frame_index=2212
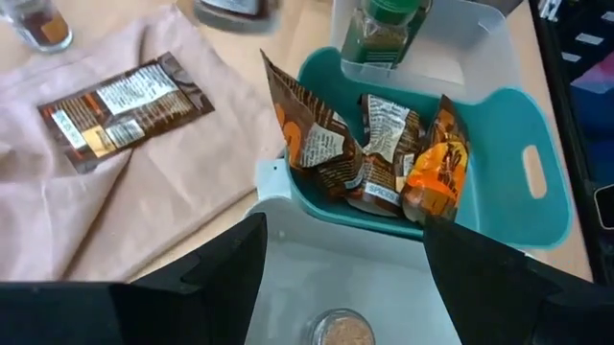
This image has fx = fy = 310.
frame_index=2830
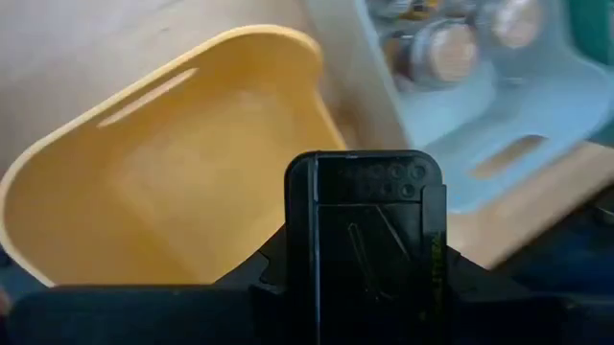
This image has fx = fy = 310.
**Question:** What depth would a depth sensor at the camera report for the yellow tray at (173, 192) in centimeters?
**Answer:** 20.5 cm

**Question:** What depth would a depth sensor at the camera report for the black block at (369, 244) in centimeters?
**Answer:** 6.7 cm

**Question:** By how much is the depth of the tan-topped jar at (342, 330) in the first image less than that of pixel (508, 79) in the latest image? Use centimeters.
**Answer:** 6.0 cm

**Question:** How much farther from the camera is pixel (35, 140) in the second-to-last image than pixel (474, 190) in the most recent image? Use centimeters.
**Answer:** 4.1 cm

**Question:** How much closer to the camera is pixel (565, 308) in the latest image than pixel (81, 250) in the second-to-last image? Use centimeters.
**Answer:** 19.3 cm

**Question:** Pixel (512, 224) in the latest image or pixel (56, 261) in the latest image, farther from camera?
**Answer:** pixel (512, 224) in the latest image

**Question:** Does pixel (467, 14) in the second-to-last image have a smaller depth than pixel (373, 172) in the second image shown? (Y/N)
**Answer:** N

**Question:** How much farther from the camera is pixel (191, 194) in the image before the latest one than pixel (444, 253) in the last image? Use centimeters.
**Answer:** 19.4 cm

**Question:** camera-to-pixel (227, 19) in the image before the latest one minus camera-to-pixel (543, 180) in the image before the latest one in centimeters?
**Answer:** 11.1 cm

